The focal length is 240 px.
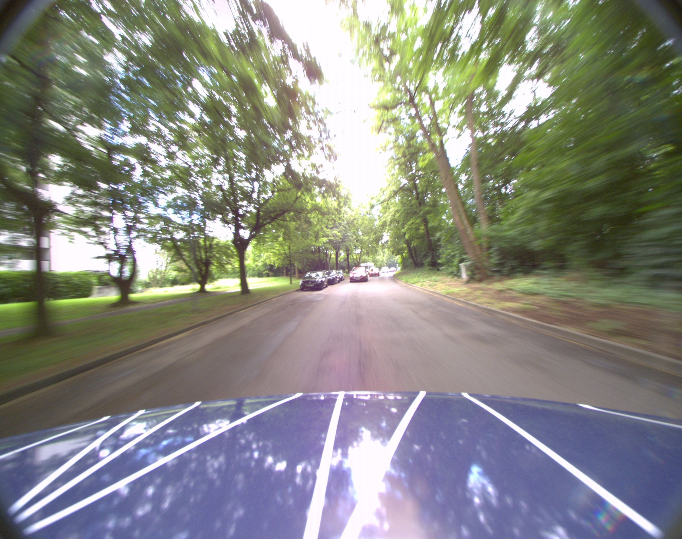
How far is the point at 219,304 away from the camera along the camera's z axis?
12.7 meters

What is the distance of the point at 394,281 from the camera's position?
2642 cm

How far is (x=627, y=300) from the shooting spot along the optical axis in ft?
17.4

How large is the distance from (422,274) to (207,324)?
21122mm

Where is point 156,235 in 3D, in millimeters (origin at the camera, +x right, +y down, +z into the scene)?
(-14561, -2838, 18822)

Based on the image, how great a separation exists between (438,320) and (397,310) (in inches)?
85.4

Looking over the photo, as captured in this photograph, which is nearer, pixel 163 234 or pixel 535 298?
pixel 535 298

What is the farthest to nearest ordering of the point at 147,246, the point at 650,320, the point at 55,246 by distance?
the point at 55,246 > the point at 147,246 > the point at 650,320

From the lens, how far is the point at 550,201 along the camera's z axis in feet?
21.4

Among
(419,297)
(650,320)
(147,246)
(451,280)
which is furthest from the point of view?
(147,246)

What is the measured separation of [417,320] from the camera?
24.7ft

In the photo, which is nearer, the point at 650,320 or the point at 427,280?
the point at 650,320

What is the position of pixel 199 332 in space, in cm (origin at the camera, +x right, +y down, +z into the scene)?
(-411, 173, 691)

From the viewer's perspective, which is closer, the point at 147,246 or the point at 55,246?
the point at 147,246

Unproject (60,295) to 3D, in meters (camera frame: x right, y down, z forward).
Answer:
(-24.11, 1.96, 20.47)

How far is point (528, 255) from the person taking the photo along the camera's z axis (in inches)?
411

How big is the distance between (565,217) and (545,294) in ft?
10.1

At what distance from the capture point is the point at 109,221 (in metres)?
16.1

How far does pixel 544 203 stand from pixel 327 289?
14.4 metres

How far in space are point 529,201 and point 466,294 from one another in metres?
4.58

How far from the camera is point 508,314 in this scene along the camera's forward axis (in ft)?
22.3

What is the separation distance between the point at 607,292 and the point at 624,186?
102 inches

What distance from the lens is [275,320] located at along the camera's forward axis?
26.6 feet
